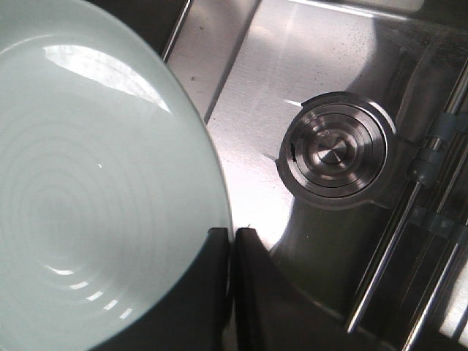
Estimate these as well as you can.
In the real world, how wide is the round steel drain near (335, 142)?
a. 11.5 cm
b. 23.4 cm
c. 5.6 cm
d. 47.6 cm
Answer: a
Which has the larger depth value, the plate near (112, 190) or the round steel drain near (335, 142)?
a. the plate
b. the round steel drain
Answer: b
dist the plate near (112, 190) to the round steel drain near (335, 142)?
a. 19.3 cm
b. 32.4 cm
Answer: b
